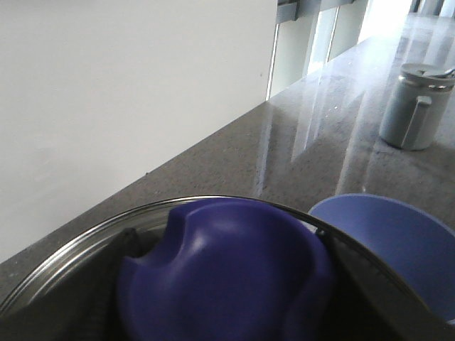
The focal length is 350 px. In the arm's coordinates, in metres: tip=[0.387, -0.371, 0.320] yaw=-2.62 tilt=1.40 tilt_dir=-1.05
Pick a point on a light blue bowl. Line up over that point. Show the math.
Light blue bowl: pixel (411, 241)
Spot straight below the gripper: (226, 255)
Offset right in the picture ≈ 0.194 m
Offset up in the picture ≈ 0.184 m
Picture right, in the arm's axes = (cos(yaw), sin(yaw)) = (cos(-2.62), sin(-2.62)) = (-0.867, -0.498)
Picture up, in the arm's axes = (-sin(yaw), cos(yaw)) = (0.498, -0.867)
Move = offset right × picture right + offset up × picture up = 0.194 × (-0.867, -0.498) + 0.184 × (0.498, -0.867) = (-0.077, -0.256) m
Target = tip + move = (0.387, -0.371) + (-0.077, -0.256) = (0.310, -0.627) m
Length of the move = √((-0.077)² + (-0.256)²) = 0.267 m
Lined up already (within 0.02 m)? 0.267 ≥ 0.02, so no
